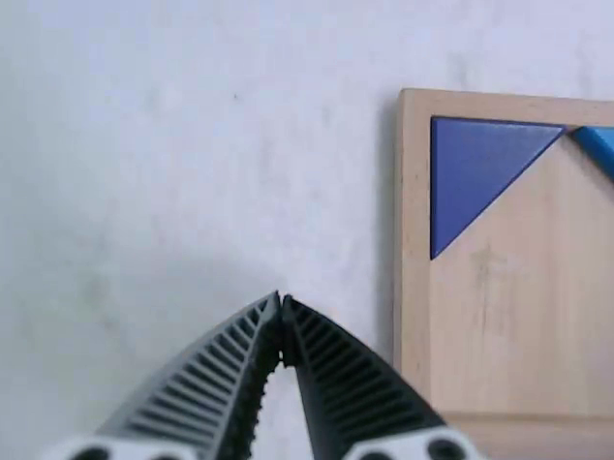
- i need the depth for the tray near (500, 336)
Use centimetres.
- 14.9 centimetres
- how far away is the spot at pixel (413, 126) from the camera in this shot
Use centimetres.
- 14.8 centimetres
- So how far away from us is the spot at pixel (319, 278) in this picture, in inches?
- 5.9 inches
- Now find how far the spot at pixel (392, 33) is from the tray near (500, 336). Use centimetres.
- 11.4 centimetres
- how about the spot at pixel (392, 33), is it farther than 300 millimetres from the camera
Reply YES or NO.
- NO
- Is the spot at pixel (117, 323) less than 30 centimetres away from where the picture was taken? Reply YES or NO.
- YES
